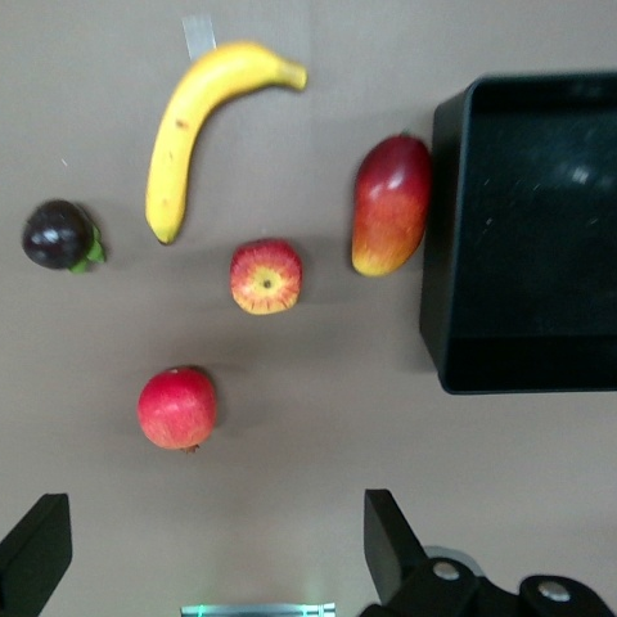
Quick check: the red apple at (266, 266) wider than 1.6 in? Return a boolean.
True

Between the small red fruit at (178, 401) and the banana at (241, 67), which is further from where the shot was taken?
small red fruit

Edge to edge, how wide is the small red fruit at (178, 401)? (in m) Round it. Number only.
0.07

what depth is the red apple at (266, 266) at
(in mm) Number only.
416

